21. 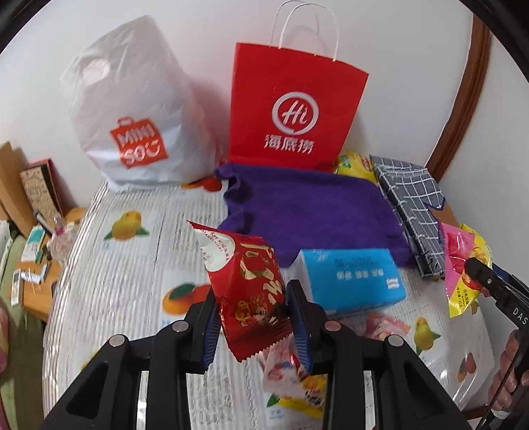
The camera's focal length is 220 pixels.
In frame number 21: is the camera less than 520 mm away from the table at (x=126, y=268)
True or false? True.
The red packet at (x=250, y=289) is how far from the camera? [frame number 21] 95 mm.
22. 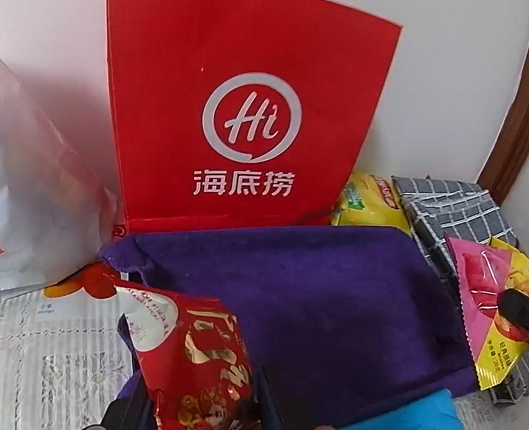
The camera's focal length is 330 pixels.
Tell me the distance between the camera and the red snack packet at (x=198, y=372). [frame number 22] 86 mm.
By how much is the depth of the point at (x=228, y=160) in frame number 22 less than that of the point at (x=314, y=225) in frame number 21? 92 mm.
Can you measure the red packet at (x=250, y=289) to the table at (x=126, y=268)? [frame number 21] 261 mm.
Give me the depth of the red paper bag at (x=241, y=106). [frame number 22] 257 mm.
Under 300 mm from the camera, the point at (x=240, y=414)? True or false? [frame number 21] True.
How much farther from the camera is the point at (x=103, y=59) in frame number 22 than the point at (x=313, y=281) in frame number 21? 46 mm.
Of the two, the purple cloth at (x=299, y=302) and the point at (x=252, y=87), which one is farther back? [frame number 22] The purple cloth at (x=299, y=302).
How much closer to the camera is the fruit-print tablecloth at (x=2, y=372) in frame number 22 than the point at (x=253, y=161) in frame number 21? 235 mm.
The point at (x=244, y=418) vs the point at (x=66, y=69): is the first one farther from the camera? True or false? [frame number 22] False.
